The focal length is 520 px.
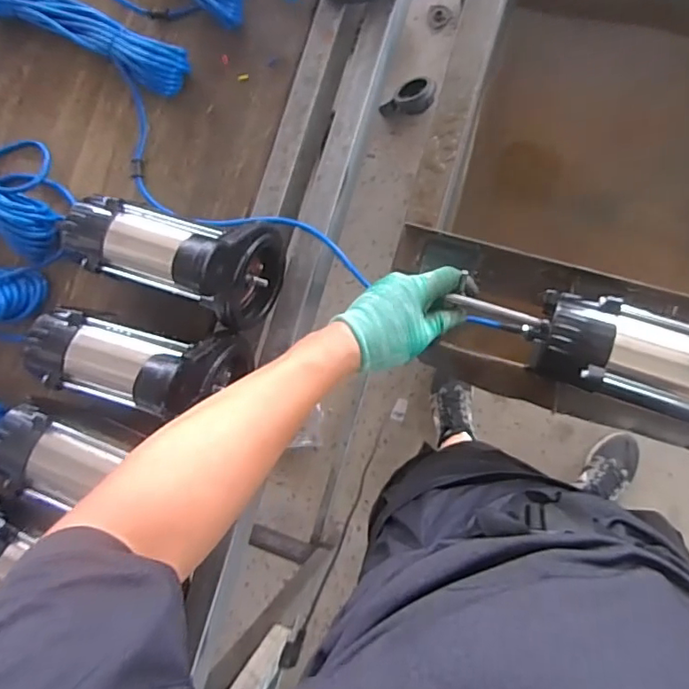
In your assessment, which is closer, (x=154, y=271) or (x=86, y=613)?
(x=86, y=613)

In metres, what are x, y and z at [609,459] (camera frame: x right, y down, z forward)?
(0.633, 0.268, 1.216)

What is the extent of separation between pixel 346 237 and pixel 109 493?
42.72 inches

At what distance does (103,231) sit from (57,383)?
171 millimetres

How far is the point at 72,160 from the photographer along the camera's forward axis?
0.719 metres

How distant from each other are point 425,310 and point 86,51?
0.574m

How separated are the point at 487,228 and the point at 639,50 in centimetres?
33.8

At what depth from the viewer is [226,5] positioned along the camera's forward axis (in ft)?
2.025

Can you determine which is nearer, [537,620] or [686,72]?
[537,620]

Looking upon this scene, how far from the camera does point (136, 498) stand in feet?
1.246

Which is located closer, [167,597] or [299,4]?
[167,597]

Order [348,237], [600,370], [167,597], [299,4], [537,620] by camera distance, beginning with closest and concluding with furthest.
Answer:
1. [537,620]
2. [167,597]
3. [600,370]
4. [299,4]
5. [348,237]

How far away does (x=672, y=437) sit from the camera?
1.768 feet

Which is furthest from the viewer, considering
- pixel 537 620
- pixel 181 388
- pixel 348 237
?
pixel 348 237

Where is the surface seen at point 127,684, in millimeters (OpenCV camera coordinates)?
(-99, 156, 285)

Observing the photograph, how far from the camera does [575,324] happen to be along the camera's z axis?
47.3 cm

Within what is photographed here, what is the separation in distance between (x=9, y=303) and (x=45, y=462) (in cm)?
20.3

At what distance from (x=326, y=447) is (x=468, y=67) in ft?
3.510

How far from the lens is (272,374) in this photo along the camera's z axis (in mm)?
453

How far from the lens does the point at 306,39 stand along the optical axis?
0.632 meters

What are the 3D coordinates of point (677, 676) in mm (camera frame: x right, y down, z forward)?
(182, 177, 288)

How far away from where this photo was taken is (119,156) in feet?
2.273

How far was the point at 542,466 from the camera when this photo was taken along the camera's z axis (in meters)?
1.308
